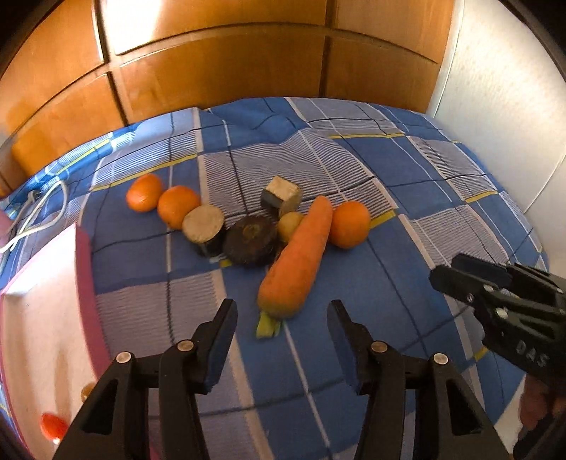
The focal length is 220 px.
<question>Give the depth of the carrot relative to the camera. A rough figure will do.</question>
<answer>~13 cm</answer>
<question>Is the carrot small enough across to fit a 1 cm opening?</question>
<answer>no</answer>
